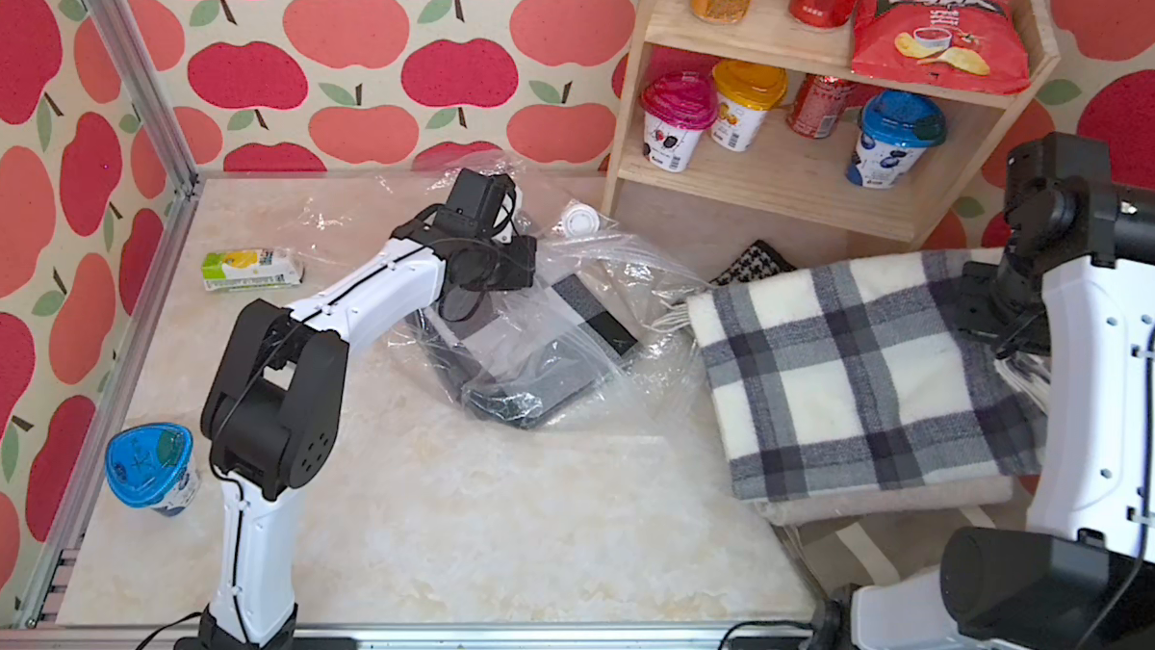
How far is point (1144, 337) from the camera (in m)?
0.430
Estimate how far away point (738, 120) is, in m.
0.920
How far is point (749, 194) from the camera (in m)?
0.926
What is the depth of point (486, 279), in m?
0.840
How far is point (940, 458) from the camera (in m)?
0.723
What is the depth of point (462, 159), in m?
1.230
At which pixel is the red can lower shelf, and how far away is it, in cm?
(816, 106), 93.0 cm
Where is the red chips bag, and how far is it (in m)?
(985, 43), 0.701 m
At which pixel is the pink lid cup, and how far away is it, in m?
(676, 106), 0.868 m
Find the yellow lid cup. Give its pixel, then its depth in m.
(745, 91), 0.895 m
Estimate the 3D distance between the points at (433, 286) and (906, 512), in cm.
63.1
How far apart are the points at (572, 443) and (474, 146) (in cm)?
54.8
